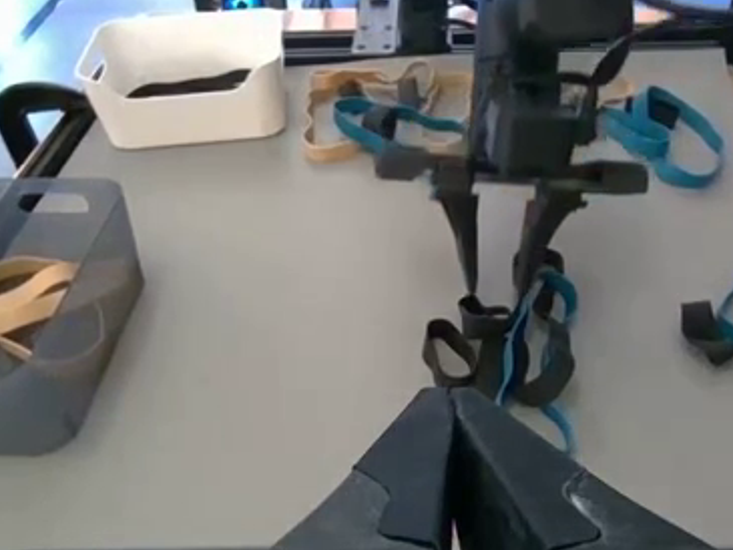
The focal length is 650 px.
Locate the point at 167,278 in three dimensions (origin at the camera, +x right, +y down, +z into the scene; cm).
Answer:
(-15.7, 0.3, 52.1)

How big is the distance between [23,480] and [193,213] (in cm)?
26.7

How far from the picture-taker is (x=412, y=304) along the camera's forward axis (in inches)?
19.00

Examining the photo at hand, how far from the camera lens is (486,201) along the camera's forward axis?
570mm

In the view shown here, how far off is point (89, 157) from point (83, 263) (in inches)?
10.88

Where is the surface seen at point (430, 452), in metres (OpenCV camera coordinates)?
(0.008, 0.022, 0.079)

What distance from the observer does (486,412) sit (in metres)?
0.093

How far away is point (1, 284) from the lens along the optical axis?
0.505m

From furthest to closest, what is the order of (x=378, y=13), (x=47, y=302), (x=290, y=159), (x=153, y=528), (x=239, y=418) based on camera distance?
(x=378, y=13)
(x=290, y=159)
(x=47, y=302)
(x=239, y=418)
(x=153, y=528)

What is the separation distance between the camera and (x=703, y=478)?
36.3 centimetres

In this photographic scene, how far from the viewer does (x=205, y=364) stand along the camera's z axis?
452 mm

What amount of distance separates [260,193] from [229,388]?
0.724ft

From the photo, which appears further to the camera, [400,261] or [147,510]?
[400,261]

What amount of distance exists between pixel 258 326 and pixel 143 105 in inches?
11.30

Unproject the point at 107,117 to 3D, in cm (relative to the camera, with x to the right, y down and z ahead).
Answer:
(-25.0, -15.2, 64.3)

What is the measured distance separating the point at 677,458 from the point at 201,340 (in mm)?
324

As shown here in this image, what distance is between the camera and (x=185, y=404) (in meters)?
0.428

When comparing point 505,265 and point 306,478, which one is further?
point 505,265

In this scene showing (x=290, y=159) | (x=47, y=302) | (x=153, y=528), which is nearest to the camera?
(x=153, y=528)

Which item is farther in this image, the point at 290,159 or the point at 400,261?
the point at 290,159

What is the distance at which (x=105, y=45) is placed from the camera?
2.318ft

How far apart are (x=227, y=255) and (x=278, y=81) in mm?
210

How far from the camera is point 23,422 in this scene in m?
0.384
